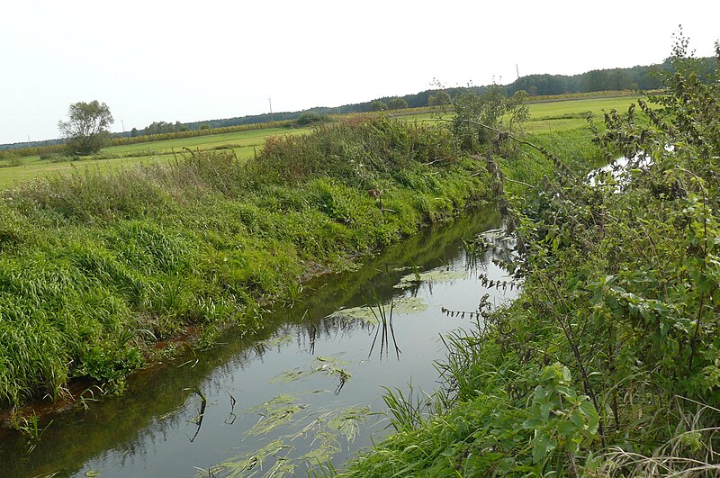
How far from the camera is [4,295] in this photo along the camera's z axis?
24.3ft

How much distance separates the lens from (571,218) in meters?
3.60

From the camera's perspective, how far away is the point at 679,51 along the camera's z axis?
541cm

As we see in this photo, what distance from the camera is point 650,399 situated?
9.81ft

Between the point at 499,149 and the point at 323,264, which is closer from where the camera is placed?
the point at 499,149

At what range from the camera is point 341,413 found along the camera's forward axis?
599cm

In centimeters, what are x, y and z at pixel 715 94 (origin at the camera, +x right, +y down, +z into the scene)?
(316, -128, 526)

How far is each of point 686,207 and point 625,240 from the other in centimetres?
52

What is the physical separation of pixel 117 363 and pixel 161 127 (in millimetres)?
54300

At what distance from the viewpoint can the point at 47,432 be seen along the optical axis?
6324mm

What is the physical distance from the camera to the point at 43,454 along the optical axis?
19.4ft

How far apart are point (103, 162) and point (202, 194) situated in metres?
14.0

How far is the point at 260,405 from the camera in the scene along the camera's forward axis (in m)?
6.42

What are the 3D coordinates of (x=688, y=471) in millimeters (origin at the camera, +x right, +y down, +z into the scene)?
(1277, 904, 2311)

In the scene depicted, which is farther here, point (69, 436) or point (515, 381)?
point (69, 436)

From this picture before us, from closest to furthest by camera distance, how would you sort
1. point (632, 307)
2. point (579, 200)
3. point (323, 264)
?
point (632, 307), point (579, 200), point (323, 264)

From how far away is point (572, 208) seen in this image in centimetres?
366

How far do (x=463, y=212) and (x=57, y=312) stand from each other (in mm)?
11691

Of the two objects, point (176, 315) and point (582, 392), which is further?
point (176, 315)

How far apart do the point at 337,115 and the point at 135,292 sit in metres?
16.7

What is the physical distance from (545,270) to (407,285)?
635 cm

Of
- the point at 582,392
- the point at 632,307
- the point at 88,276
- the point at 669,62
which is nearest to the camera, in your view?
the point at 632,307

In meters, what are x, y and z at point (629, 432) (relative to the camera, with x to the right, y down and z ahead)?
(1.34, 0.96, 2.95)
